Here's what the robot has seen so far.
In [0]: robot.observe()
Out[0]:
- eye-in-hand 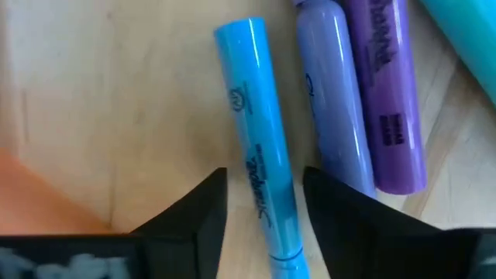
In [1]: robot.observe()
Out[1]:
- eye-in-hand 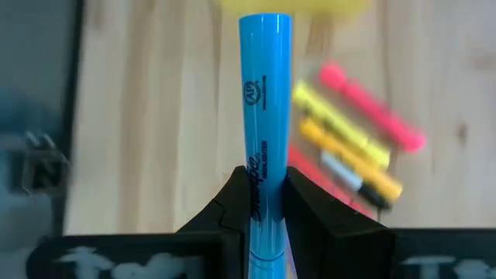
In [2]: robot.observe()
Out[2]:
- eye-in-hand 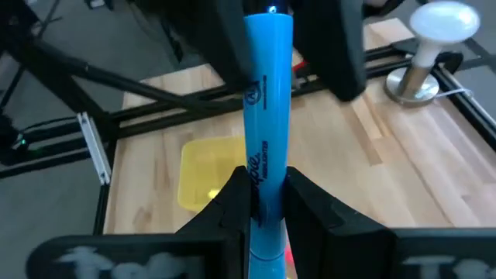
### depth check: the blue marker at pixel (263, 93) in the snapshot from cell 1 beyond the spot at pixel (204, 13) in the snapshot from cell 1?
Nope.

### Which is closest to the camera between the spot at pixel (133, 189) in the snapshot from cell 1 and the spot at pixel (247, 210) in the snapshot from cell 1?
spot at pixel (247, 210) in the snapshot from cell 1

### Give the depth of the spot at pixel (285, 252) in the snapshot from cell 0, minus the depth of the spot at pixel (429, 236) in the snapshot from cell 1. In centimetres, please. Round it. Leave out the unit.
7

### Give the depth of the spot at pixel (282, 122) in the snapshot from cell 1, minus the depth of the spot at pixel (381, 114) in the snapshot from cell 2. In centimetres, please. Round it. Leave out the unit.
-42

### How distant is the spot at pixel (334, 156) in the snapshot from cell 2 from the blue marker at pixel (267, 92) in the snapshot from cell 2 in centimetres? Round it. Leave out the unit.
43

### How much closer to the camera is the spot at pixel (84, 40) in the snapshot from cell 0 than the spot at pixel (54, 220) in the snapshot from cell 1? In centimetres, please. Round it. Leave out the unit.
21

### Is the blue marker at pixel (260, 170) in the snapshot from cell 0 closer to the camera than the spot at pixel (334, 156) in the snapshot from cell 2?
Yep.

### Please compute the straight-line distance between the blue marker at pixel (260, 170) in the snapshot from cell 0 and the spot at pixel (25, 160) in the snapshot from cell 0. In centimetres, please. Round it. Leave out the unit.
11

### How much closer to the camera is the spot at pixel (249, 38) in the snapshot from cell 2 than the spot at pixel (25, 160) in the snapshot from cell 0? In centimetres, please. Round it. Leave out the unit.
3

